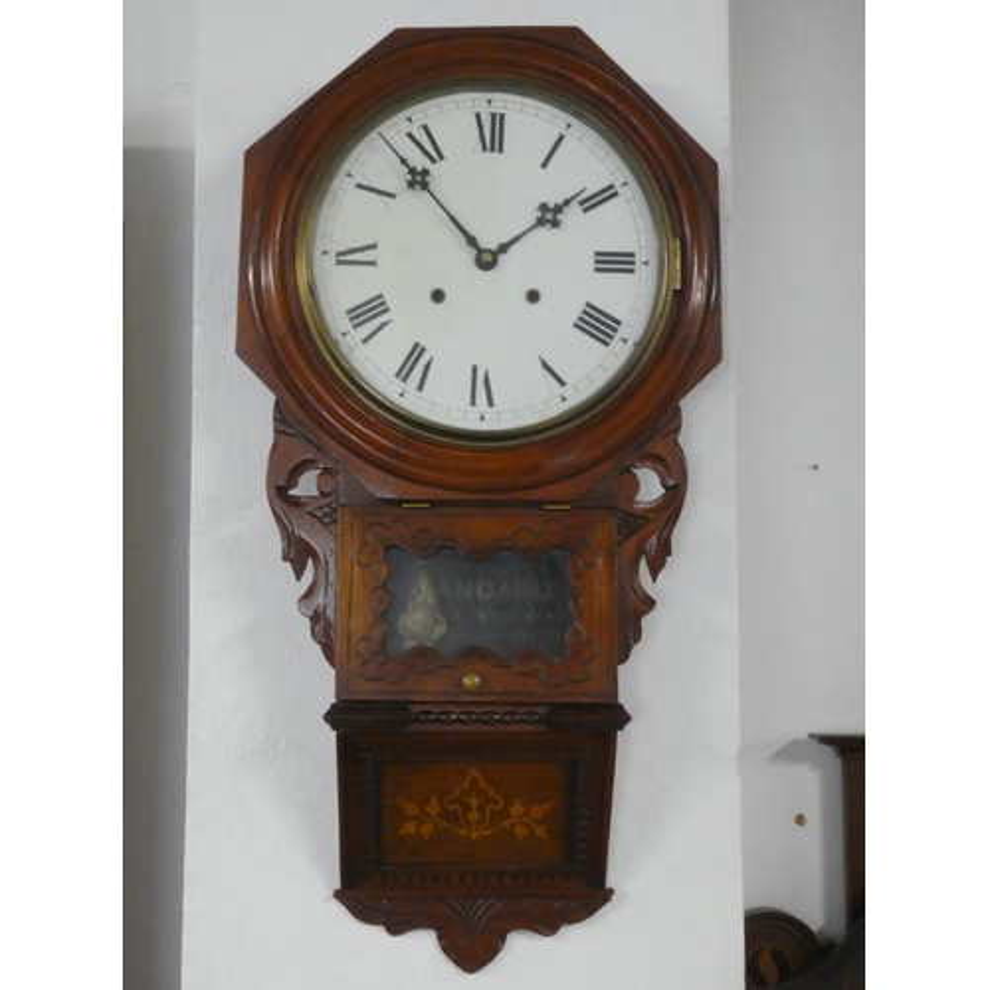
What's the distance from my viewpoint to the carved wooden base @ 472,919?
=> 60.8 in
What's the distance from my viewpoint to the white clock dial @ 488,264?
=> 59.6 in
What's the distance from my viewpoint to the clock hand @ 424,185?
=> 59.7 in
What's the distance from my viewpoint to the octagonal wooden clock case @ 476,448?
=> 59.0 in
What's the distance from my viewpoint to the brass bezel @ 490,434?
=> 59.1 in
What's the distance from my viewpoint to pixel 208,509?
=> 62.5 in
